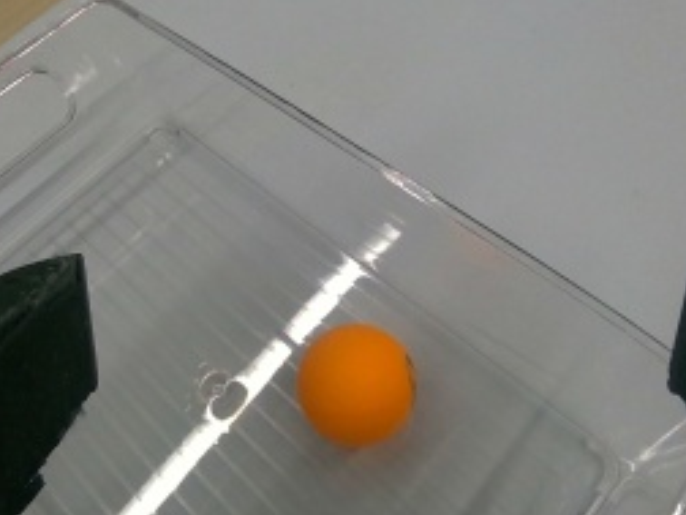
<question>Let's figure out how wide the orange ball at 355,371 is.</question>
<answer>roughly 3.8cm</answer>
